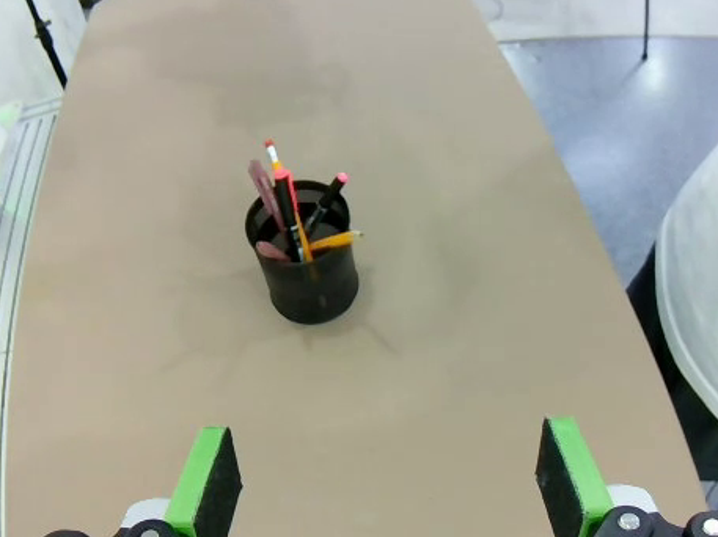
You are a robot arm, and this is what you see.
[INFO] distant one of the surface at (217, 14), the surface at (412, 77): The surface at (217, 14)
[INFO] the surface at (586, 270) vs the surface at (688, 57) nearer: The surface at (586, 270)
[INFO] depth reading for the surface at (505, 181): 58 cm
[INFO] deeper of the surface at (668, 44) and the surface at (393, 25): The surface at (668, 44)
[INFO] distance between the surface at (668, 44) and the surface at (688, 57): 11 cm
